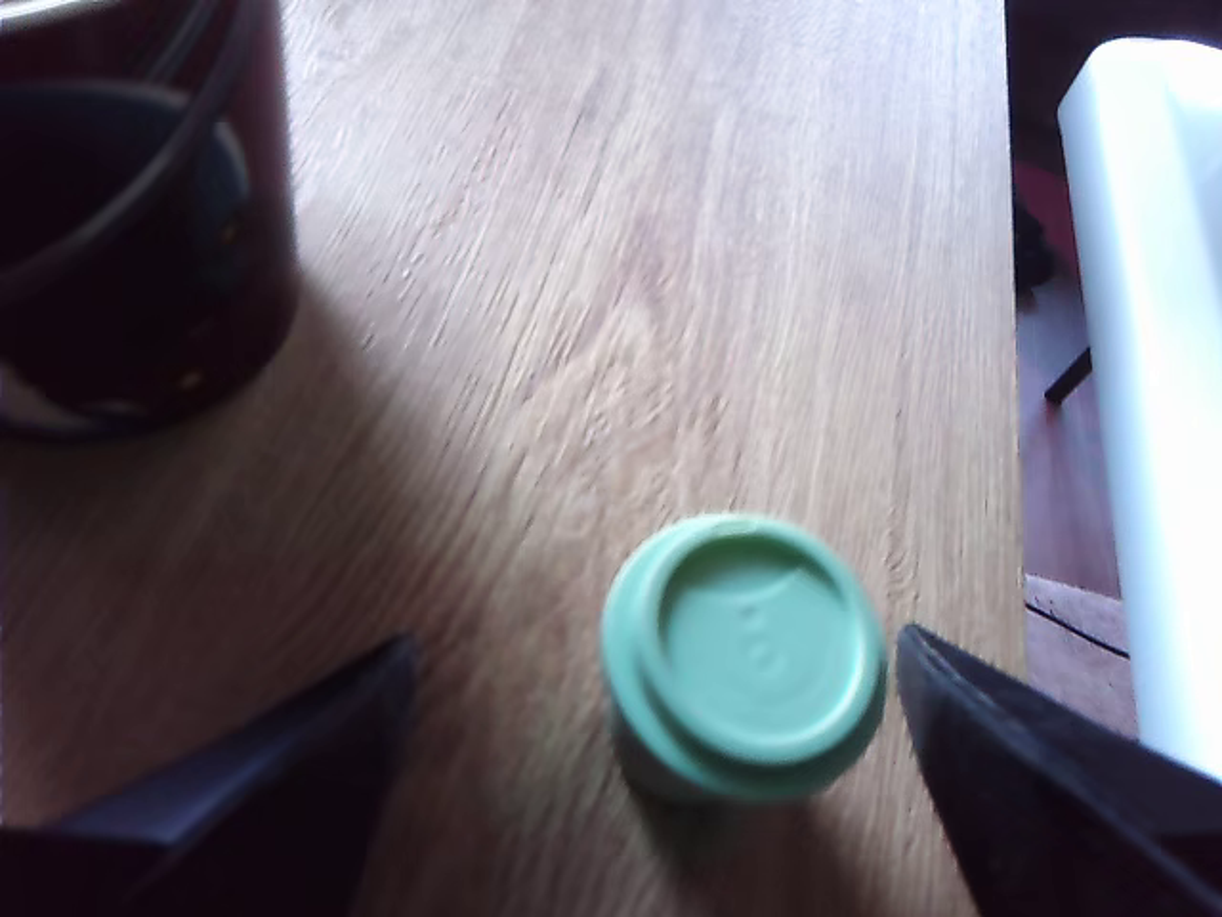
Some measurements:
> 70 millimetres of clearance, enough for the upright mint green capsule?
yep
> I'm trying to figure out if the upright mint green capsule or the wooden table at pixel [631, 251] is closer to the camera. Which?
the upright mint green capsule
